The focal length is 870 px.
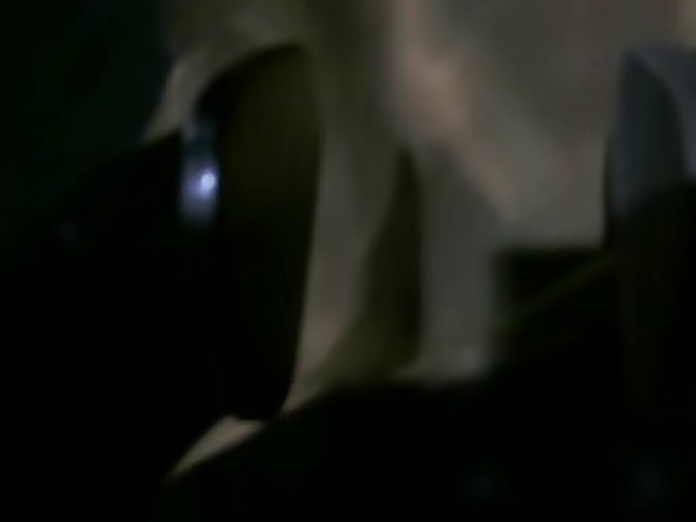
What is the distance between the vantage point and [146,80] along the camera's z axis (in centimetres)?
27.4

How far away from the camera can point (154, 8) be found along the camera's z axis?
10.88 inches

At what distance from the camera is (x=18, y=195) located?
0.987 ft

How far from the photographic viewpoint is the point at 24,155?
0.990 feet

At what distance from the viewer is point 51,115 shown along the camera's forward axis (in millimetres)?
296

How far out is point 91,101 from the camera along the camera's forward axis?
28.6 cm
